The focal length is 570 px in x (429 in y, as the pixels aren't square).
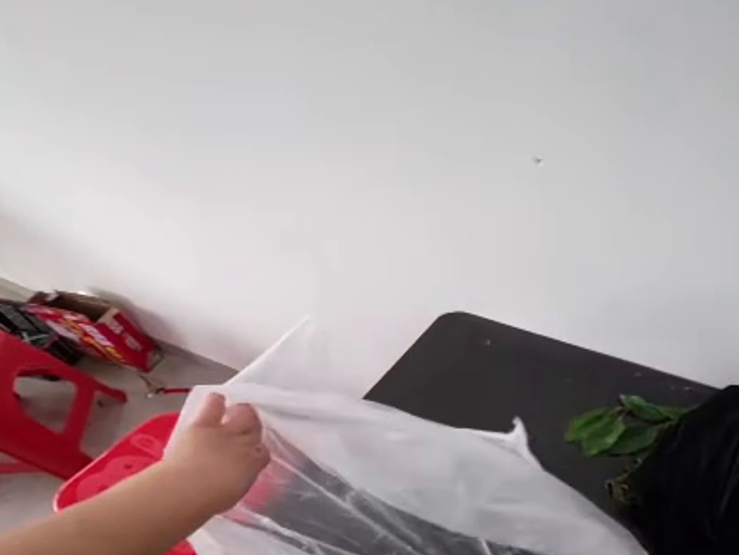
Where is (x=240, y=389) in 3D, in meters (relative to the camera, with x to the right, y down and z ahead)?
(-0.116, 0.131, 0.492)

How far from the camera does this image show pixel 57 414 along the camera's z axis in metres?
1.415

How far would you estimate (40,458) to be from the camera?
108.7 cm

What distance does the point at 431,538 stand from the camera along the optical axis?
0.490 m

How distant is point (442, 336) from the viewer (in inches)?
28.53

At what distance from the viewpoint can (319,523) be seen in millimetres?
489

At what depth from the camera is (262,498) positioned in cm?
50.0

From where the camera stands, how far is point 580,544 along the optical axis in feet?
1.295

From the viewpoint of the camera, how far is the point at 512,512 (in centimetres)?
40.0

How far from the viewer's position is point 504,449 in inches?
16.72

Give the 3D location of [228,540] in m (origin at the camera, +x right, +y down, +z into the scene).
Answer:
(-0.106, 0.256, 0.376)
